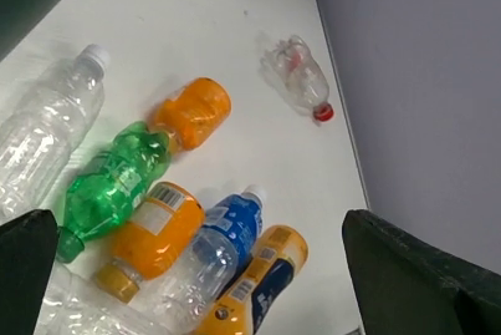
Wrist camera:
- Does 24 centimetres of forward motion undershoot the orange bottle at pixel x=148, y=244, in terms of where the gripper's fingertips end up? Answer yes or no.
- no
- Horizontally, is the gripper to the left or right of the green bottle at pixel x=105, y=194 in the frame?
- right
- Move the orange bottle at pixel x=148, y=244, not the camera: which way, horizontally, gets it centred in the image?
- right
